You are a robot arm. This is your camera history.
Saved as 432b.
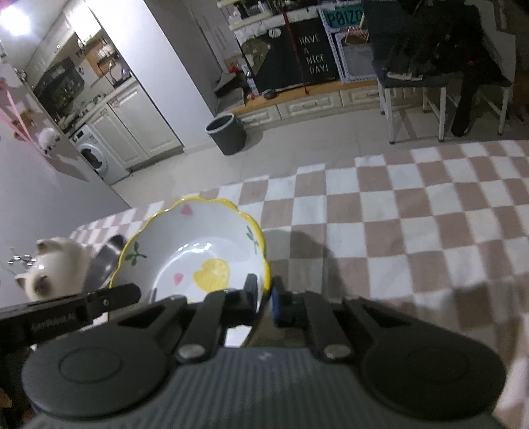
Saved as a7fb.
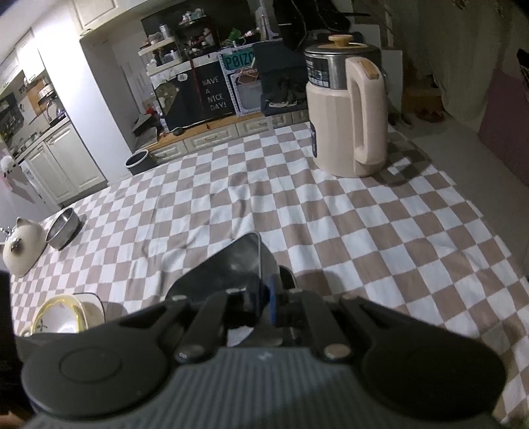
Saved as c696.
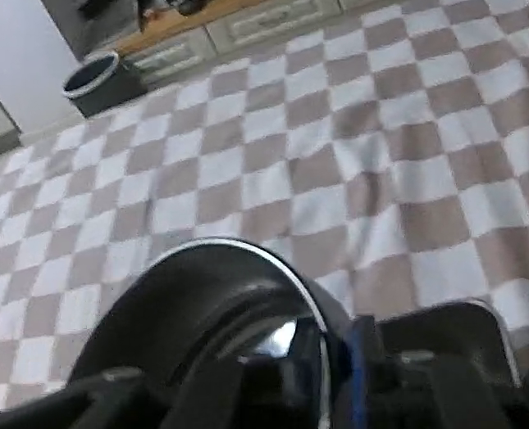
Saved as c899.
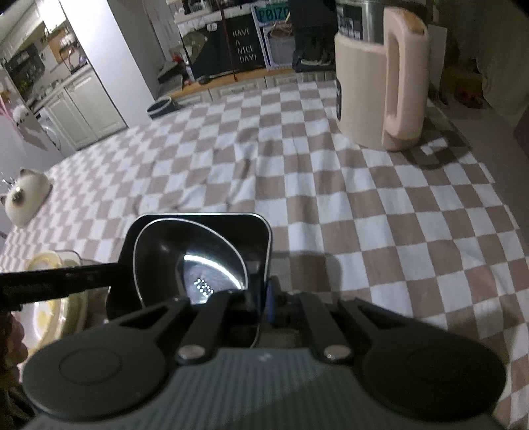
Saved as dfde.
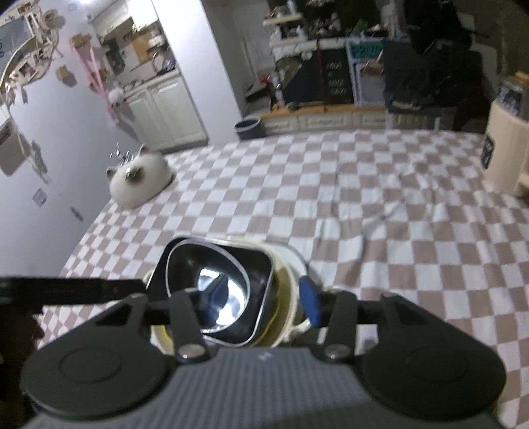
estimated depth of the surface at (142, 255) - 13.9 inches.
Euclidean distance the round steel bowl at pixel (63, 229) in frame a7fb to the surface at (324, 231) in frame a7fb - 21.3 inches.
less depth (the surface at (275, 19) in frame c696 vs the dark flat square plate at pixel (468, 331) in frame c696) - The dark flat square plate at pixel (468, 331) in frame c696.
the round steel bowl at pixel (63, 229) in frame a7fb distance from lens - 16.5 inches.
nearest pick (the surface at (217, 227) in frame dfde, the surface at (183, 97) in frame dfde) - The surface at (217, 227) in frame dfde.
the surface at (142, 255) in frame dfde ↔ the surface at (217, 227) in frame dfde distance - 5.1 inches.
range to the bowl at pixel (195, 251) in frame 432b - 8.1 inches.
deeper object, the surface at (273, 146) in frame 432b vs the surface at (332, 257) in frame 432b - The surface at (273, 146) in frame 432b.
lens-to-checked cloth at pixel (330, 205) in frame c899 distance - 10.4 inches.
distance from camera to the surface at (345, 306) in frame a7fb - 3.2 inches.
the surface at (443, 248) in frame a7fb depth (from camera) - 10.0 inches.
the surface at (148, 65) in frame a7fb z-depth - 57.7 inches.
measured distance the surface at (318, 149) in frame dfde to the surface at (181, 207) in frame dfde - 10.4 inches.
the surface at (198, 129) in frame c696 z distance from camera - 20.0 inches.
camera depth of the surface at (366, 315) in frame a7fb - 2.9 inches.
